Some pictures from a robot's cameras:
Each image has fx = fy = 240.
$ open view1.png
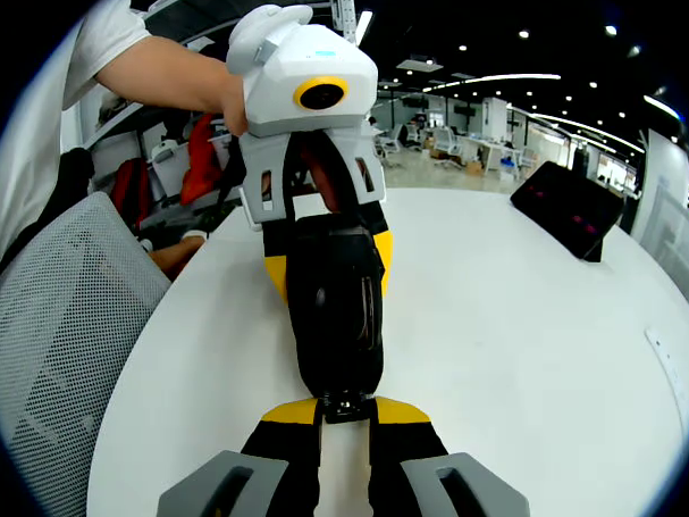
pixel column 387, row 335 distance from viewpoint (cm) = 16.7
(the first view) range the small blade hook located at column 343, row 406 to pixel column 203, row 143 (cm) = 124.3
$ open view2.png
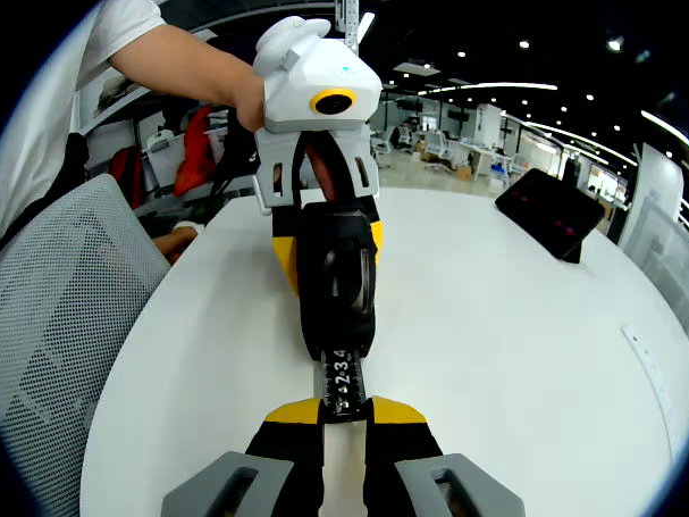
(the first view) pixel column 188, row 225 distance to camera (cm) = 126.8
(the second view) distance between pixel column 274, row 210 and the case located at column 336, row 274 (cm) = 7.6
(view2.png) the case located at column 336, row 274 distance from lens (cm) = 13.2
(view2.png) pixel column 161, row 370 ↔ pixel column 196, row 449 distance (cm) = 7.4
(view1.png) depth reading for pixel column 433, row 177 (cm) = 334.4
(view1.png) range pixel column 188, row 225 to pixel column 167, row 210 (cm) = 30.1
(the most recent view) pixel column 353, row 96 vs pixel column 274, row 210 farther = pixel column 274, row 210
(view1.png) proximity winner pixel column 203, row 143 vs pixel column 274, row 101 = pixel column 274, row 101
